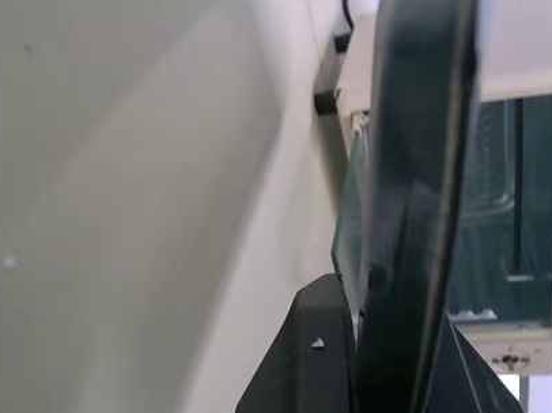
- What depth does the camera see the surface at [272, 55] at? Roughly is fine.
- ~312 mm
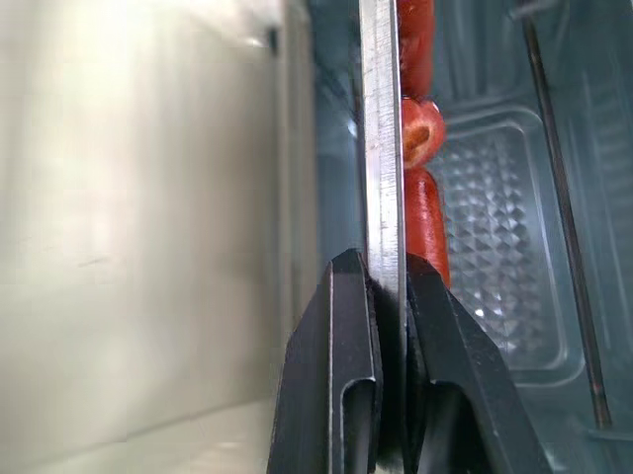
- What depth does the camera see the surface at [387, 437] at? Roughly is fine.
- ~69 mm
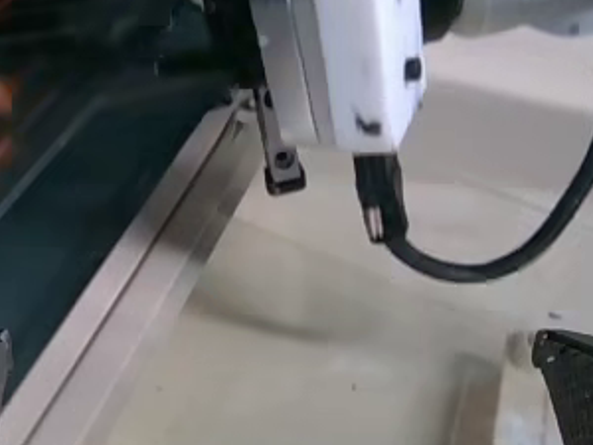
- What depth does the camera see the surface at [376, 99] at? Roughly is fine.
- ~186 mm
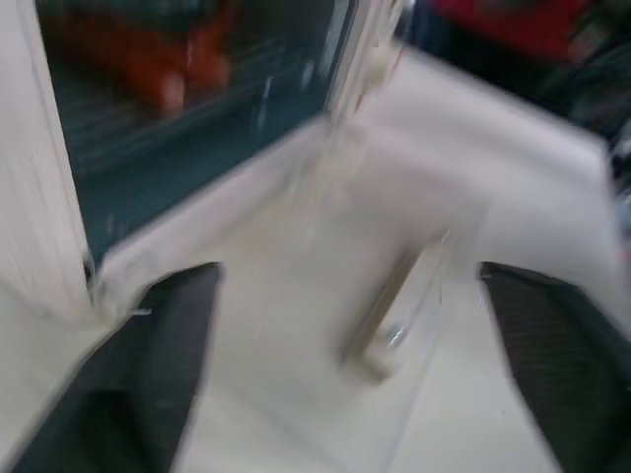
- What depth does the camera see the surface at [42, 188] at? Roughly is fine.
- ~128 mm
